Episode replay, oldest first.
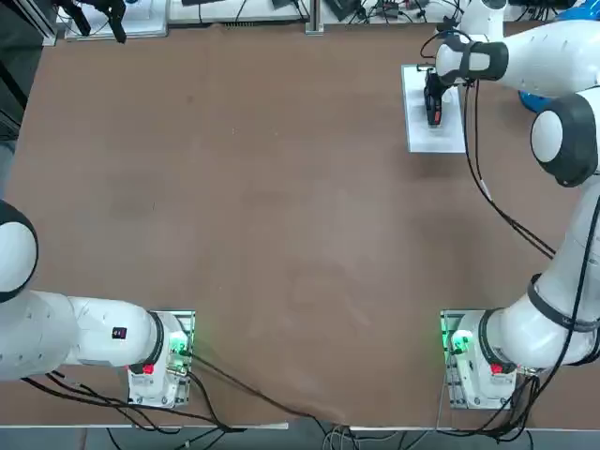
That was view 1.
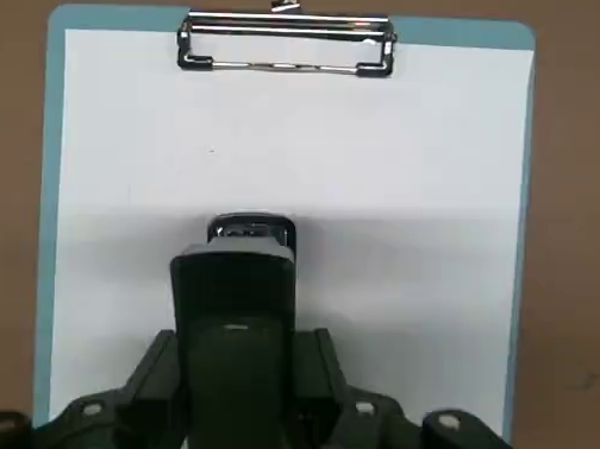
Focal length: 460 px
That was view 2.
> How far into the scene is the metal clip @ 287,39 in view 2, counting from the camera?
about 202 millimetres
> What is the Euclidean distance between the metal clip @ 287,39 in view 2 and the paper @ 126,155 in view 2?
about 90 millimetres
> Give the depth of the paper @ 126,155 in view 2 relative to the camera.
about 205 millimetres
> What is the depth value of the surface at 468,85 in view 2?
about 207 millimetres
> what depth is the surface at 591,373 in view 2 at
about 219 millimetres
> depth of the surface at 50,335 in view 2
about 210 millimetres
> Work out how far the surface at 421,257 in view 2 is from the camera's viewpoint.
about 212 millimetres
